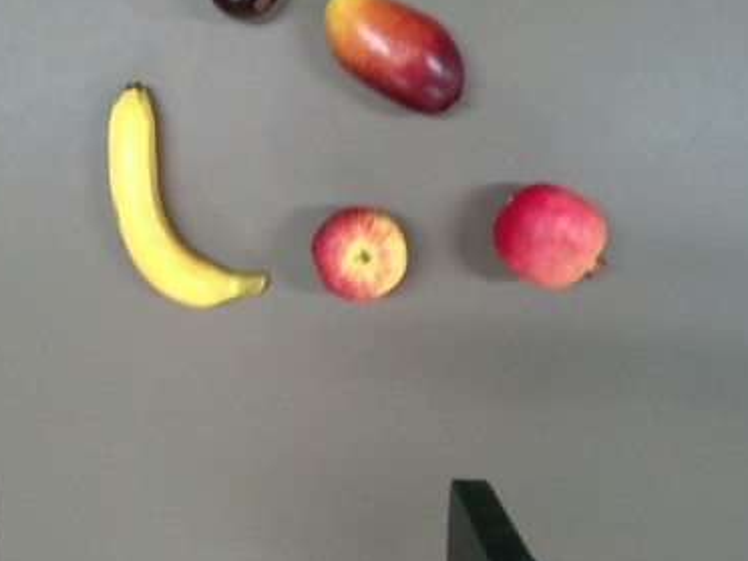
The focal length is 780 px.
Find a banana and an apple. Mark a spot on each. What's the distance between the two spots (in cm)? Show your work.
Banana: at (183, 276), depth ≈ 61.4 cm
Apple: at (356, 246), depth ≈ 57.6 cm
Difference across the image ≈ 13.4 cm
Depth difference = 61.4 − 57.6 = 3.8 cm
Distance = √(difference across the image² + depth difference²) = √(13.4² + 3.8²) = 13.9 cm
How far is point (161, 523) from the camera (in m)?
0.672
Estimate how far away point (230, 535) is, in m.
0.670
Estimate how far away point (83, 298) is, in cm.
65.4
